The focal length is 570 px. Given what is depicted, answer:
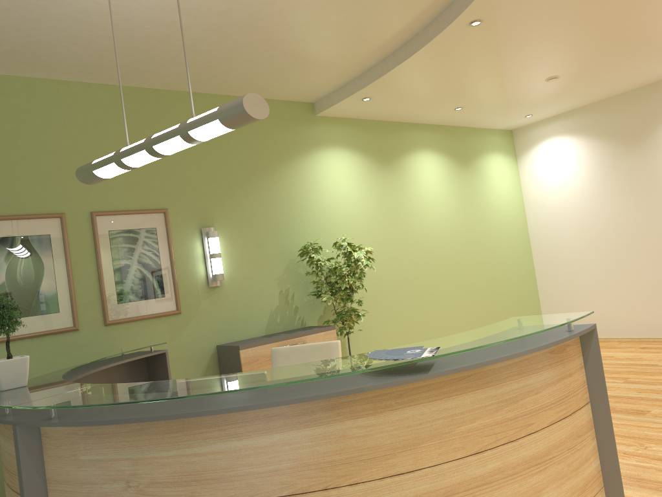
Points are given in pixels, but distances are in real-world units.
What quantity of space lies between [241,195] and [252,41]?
1681 millimetres

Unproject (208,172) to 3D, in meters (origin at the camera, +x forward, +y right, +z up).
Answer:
(5.74, -1.23, 0.76)

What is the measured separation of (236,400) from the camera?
6.89 ft

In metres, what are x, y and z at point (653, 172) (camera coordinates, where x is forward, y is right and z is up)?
(7.49, 4.22, 0.99)

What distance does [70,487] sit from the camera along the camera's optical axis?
2.25 metres

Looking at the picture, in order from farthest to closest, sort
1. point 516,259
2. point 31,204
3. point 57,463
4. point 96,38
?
point 516,259, point 31,204, point 96,38, point 57,463

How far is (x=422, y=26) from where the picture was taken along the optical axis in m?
4.98

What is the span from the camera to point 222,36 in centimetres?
460

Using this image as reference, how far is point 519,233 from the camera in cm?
884

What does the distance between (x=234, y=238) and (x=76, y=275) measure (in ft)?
5.13

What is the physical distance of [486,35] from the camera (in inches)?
196

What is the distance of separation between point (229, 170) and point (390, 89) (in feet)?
6.27

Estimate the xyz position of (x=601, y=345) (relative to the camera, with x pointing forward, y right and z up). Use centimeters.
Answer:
(787, 371, -134)

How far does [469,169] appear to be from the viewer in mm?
8289

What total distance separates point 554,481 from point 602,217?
6.55 m

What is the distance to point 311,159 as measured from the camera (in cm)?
656

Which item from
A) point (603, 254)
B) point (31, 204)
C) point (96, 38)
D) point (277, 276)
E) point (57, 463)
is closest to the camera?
point (57, 463)

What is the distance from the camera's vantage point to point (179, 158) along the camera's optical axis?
18.3ft

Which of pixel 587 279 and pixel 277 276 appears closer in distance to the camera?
pixel 277 276

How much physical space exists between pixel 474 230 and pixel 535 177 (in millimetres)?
1527

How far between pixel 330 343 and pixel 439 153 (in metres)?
4.81

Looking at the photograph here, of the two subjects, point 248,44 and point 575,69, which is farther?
point 575,69
